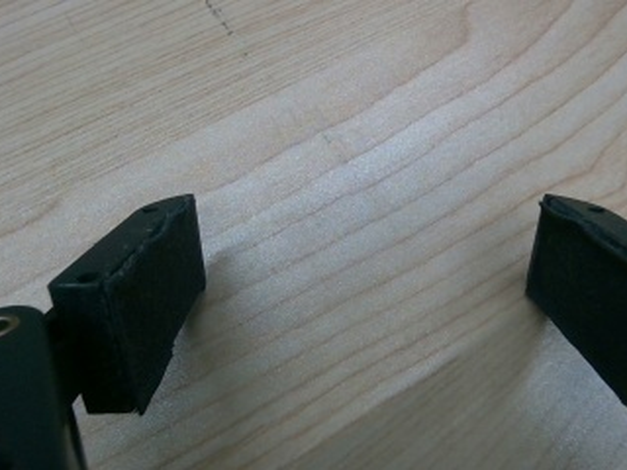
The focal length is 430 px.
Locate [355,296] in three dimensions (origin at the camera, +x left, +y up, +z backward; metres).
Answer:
(-0.011, -0.015, -0.105)

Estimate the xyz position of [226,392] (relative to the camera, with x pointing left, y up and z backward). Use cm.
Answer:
(2.0, -3.6, -9.8)

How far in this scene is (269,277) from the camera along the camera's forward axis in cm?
10.7

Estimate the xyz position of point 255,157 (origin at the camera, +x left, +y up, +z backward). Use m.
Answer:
(0.016, 0.022, -0.120)

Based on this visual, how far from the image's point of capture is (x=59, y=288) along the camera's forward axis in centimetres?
6.5

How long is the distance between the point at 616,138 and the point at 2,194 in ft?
0.567

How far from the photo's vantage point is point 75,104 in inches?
5.08

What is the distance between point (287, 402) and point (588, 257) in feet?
0.228

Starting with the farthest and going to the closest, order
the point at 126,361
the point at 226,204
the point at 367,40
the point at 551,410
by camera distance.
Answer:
the point at 367,40, the point at 226,204, the point at 551,410, the point at 126,361

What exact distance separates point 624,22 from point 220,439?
0.571 feet

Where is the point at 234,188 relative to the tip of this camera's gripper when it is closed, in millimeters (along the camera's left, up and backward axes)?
(38, 20, -4)

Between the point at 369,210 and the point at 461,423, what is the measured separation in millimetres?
56

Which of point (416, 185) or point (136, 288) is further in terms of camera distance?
point (416, 185)

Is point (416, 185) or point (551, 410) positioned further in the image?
point (416, 185)

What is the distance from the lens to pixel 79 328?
66mm

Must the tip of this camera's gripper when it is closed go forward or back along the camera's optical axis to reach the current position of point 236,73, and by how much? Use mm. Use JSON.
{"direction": "forward", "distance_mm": 19}

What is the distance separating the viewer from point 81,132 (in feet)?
0.411

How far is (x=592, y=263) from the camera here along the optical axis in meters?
0.075

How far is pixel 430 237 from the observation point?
4.33 inches

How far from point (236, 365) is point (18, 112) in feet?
0.324

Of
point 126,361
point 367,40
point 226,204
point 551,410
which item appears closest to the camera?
point 126,361

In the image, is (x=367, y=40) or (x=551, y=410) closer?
(x=551, y=410)

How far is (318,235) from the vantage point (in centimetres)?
11.1

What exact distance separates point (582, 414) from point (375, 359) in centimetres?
4.9

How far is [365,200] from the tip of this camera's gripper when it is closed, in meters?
0.017

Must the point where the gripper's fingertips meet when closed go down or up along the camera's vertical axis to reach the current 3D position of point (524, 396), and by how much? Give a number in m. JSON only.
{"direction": "down", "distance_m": 0.030}

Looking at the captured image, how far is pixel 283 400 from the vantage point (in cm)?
9.7
